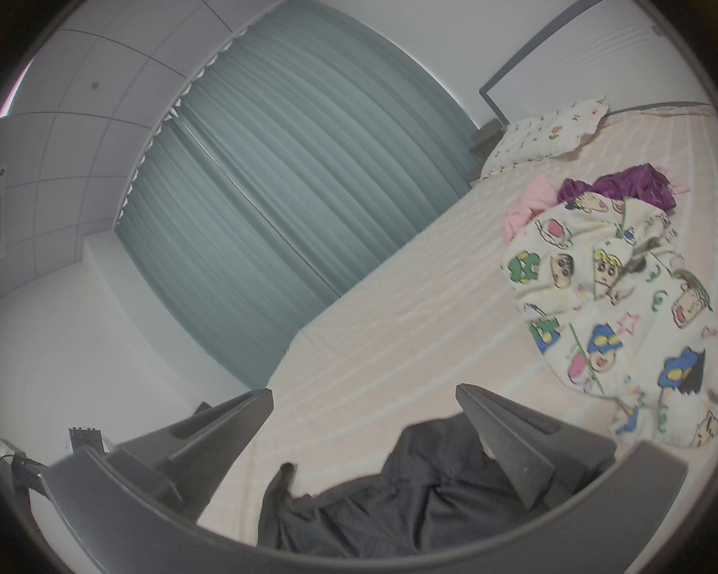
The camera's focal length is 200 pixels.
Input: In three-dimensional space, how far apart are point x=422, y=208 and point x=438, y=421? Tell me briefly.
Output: Just about 1.44 metres.
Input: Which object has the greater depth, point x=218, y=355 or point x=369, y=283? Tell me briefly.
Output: Point x=218, y=355 is the farther one.
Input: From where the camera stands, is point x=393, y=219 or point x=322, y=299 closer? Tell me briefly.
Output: Point x=393, y=219 is closer to the camera.
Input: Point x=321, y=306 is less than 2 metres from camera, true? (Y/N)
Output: Y
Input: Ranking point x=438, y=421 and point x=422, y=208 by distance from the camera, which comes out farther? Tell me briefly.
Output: Point x=422, y=208 is the more distant one.
